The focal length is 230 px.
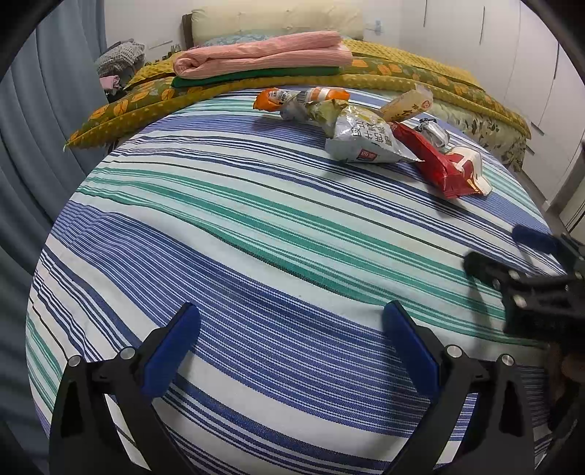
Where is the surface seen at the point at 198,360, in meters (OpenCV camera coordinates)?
(-0.048, 0.059, 0.097)

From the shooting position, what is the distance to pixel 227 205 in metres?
0.160

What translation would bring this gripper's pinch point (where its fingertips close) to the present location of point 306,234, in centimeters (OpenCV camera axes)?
(1.0, -4.1, 1.3)

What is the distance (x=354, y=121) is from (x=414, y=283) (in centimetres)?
13.6

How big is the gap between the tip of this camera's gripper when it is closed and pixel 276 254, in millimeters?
31

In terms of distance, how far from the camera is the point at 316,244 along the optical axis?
5.47 inches

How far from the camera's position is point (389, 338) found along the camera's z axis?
10.3cm

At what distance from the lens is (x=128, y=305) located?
11.1 cm

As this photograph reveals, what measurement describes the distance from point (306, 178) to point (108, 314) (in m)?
0.181

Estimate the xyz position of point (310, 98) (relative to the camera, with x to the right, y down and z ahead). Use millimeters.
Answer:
(19, -152, 197)

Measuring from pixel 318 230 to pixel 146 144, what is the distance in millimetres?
264

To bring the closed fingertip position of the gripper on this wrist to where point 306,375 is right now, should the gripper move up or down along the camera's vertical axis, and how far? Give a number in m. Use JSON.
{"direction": "down", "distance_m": 0.028}

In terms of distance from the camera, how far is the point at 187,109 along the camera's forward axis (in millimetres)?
301

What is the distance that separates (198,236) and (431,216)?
17.8 cm

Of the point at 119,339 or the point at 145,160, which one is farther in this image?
the point at 145,160

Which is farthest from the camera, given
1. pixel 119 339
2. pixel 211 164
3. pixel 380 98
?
pixel 380 98

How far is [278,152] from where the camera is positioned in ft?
0.658

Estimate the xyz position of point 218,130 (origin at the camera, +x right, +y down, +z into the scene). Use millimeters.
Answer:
(-90, -140, 238)

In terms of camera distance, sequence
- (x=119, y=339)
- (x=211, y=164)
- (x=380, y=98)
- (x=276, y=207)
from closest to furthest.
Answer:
1. (x=119, y=339)
2. (x=276, y=207)
3. (x=211, y=164)
4. (x=380, y=98)

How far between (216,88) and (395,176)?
34.6cm

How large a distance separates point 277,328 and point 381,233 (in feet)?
0.303

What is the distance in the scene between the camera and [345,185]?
17.4 cm

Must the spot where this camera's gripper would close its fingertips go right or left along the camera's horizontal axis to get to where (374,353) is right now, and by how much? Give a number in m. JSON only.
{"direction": "right", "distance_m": 0.043}

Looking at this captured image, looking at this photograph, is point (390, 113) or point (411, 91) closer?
point (411, 91)

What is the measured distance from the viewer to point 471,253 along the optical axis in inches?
4.84

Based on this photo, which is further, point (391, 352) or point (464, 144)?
point (464, 144)

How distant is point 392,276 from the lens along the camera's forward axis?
126mm
